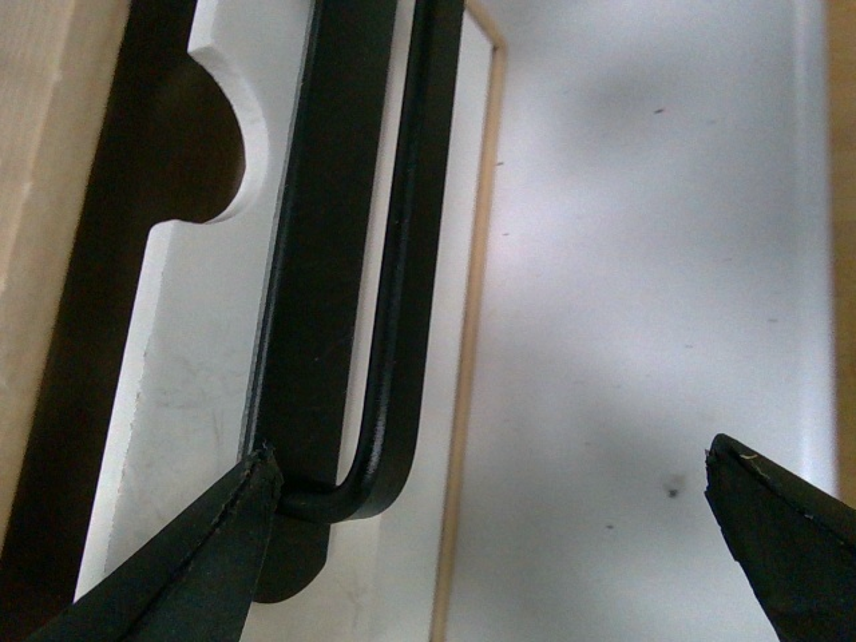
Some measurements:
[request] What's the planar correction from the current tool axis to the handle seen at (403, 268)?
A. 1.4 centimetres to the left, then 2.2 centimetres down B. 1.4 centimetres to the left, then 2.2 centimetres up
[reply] B
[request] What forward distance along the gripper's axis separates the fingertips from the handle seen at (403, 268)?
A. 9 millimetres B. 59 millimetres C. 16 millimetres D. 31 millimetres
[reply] D
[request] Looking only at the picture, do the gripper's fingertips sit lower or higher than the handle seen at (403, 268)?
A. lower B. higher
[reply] A
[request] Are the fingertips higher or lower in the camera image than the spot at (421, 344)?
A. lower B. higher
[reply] A
